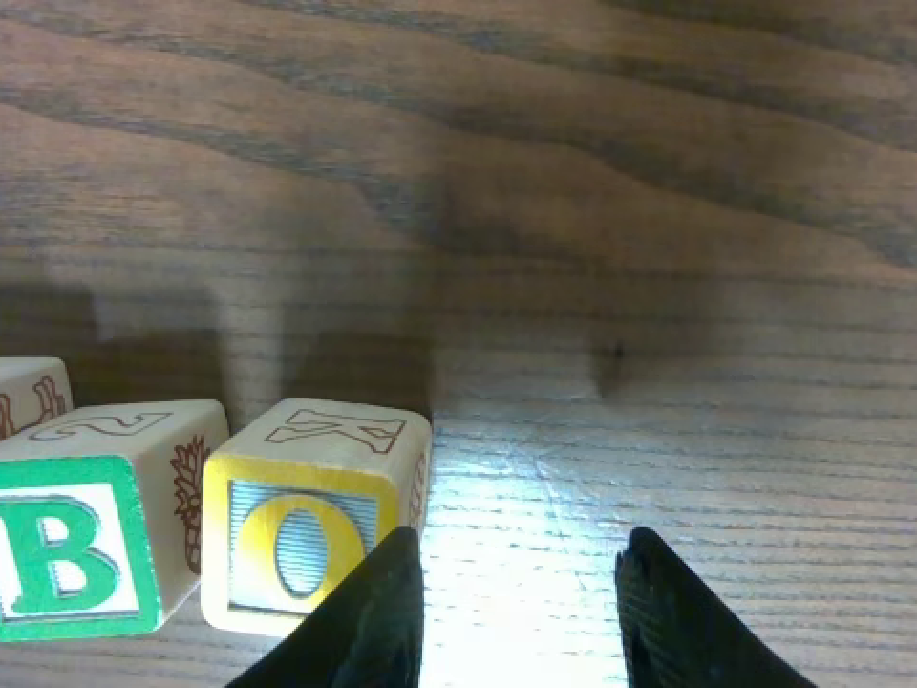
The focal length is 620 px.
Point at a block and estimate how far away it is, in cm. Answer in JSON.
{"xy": [75, 497], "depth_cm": 9.3}
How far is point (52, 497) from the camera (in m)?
0.093
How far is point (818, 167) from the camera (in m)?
0.112
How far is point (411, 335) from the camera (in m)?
0.118
